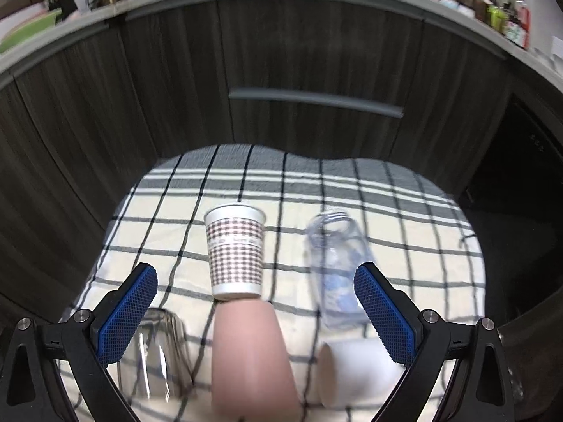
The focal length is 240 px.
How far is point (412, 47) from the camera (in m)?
0.48
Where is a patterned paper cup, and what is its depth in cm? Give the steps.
Location: (236, 252)
Endpoints: (207, 253), (264, 249)
Size in pixels = sqrt((264 - 207)**2 + (253 - 249)**2) = 57 px
Real size ~ 6.0 cm
Depth = focal length * real size / size in pixels = 240 * 6.0 / 57 = 25.3 cm
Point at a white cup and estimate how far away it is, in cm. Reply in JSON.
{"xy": [360, 373], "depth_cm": 13.8}
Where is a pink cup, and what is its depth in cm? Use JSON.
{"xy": [247, 357], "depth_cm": 15.8}
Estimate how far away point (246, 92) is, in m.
0.74
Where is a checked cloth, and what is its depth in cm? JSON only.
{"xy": [407, 210], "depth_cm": 31.9}
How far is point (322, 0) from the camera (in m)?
0.47
